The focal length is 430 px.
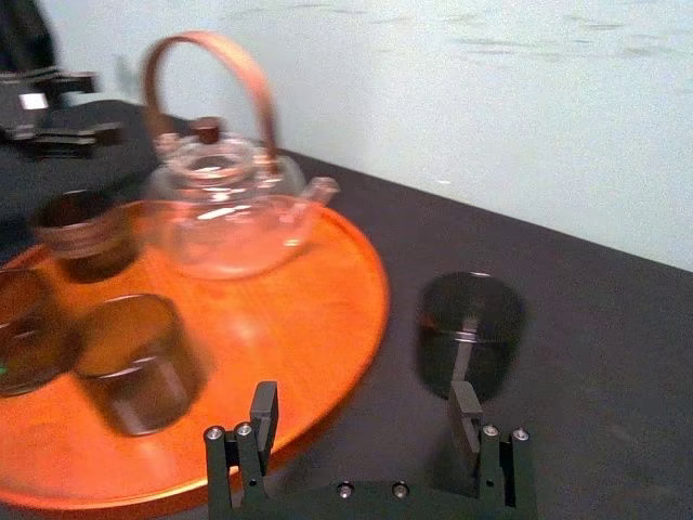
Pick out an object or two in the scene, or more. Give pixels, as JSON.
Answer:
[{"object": "glass", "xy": [468, 330]}]

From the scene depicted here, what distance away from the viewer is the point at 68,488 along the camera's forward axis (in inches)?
9.09

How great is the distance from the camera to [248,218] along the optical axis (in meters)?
0.342

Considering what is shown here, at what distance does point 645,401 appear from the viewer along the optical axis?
0.270m

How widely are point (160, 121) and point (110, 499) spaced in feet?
0.958

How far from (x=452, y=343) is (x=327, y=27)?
0.401 m

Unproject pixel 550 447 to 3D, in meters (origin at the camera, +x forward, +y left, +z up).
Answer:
(0.246, -0.117, -0.106)

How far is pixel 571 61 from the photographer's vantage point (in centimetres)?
35.7

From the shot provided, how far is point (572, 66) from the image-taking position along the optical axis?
35.8cm

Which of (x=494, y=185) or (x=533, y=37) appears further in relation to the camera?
(x=494, y=185)

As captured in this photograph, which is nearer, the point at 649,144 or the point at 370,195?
the point at 649,144

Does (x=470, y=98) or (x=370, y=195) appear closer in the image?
(x=470, y=98)

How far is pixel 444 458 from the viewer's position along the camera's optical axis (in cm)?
24.3

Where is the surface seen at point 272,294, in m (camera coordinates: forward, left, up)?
(0.356, 0.064, -0.023)

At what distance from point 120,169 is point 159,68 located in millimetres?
276

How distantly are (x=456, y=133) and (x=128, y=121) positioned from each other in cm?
56.6

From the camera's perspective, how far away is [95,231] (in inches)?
13.78

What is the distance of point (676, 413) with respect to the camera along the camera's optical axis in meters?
0.262
